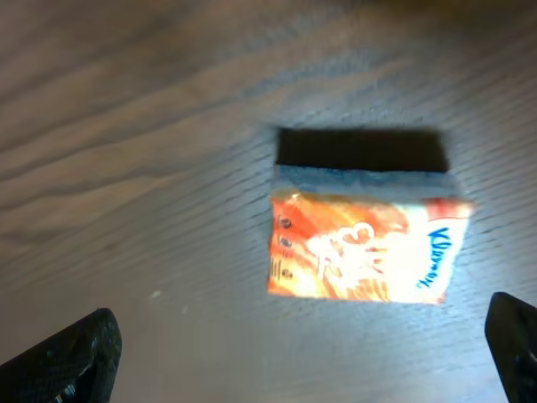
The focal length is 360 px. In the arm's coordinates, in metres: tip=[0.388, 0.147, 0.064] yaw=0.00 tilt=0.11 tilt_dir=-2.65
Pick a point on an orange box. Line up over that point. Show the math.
Orange box: pixel (370, 249)
Going straight down, the gripper lands at: (306, 232)
Error right in the picture ≈ 0.024 m
Error up in the picture ≈ -0.006 m
Picture right, in the arm's axes = (cos(yaw), sin(yaw)) = (cos(0.00), sin(0.00)) = (1.000, 0.000)
Picture up, in the arm's axes = (-sin(yaw), cos(yaw)) = (0.000, 1.000)
Move = error right × picture right + error up × picture up = 0.024 × (1.000, 0.000) + (-0.006) × (0.000, 1.000) = (0.024, -0.006) m
Goal = tip + move = (0.388, 0.147) + (0.024, -0.006) = (0.412, 0.141) m
Distance to move = √(0.024² + (-0.006)²) = 0.025 m
Lined up already (within 0.02 m)? 0.025 ≥ 0.02, so no
